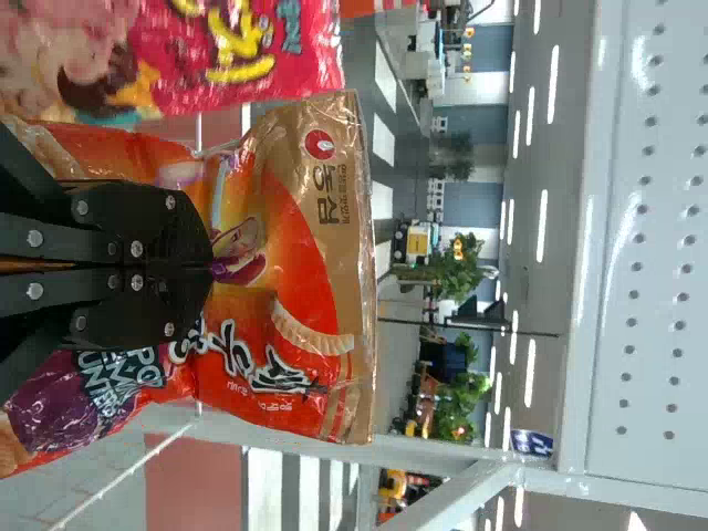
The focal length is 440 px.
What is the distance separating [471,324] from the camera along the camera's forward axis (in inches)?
227.44

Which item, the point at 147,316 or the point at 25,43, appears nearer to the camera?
the point at 147,316

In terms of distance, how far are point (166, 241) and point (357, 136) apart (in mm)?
80

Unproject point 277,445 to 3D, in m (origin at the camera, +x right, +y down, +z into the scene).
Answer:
(-0.056, 0.124, 0.295)

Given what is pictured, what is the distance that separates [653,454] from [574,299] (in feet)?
0.32

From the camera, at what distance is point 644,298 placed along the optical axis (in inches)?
9.50

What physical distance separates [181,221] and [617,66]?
0.24 meters

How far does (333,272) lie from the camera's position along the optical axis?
0.17 metres

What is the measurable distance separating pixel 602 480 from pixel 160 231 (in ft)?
0.89

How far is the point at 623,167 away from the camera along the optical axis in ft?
0.79

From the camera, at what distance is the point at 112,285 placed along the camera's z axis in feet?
0.41

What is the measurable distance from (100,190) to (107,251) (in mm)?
17

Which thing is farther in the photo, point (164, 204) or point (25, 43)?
point (25, 43)

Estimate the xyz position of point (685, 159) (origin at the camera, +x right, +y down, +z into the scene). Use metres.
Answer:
(0.176, -0.056, 0.233)

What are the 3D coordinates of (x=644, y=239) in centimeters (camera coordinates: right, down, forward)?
(15.8, -1.3, 24.0)

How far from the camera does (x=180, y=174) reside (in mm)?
187

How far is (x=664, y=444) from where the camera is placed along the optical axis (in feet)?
0.80

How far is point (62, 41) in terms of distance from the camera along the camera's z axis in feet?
0.75

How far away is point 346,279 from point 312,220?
26 millimetres

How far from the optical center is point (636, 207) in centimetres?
23.9
